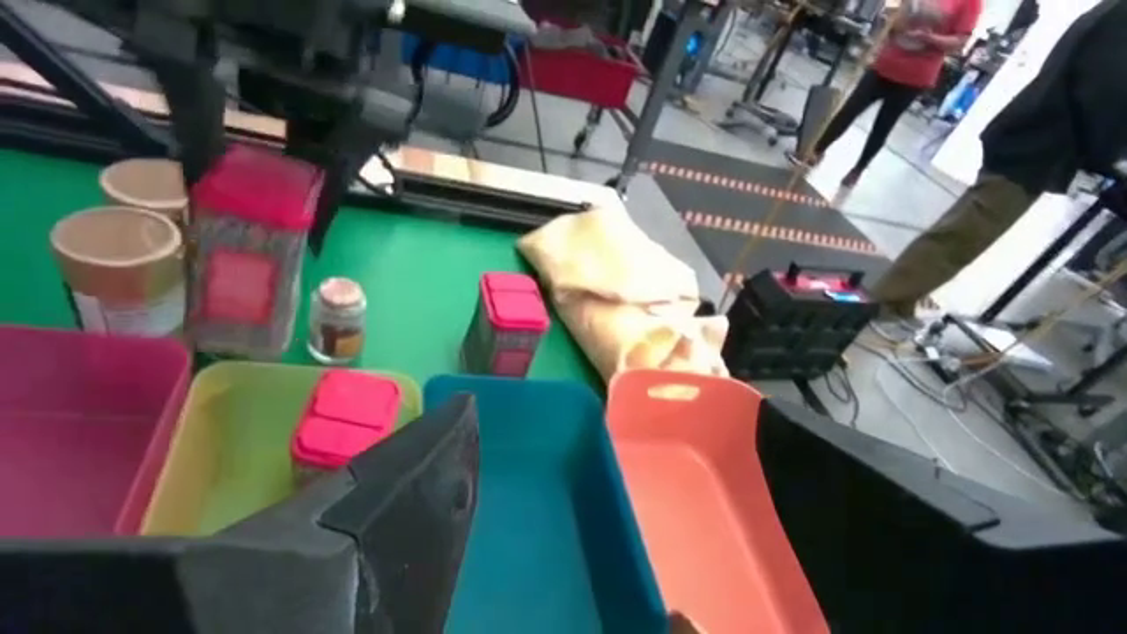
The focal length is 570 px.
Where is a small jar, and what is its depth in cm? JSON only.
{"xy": [338, 307], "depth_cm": 41.7}
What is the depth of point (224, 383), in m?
0.34
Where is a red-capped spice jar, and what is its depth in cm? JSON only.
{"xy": [511, 323], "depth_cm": 42.7}
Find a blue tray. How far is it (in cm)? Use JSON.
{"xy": [557, 573], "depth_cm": 37.4}
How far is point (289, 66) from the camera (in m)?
0.25
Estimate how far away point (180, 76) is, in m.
0.23
